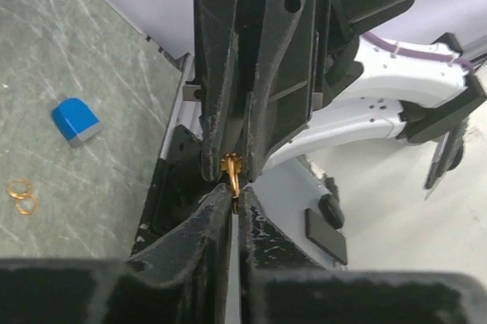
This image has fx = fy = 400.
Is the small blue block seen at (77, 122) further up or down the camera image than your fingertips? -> up
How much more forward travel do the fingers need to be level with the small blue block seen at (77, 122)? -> approx. 23.1 cm
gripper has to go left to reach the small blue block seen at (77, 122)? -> yes
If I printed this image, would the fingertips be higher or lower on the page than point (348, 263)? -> higher
